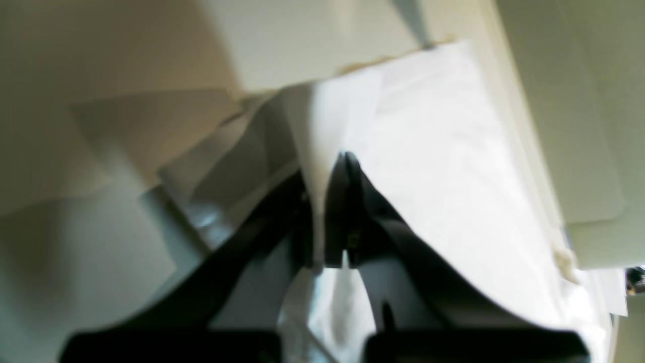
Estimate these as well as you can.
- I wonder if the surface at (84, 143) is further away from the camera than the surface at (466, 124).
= no
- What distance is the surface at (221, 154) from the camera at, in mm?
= 143
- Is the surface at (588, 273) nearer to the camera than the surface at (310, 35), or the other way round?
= surface at (310, 35)
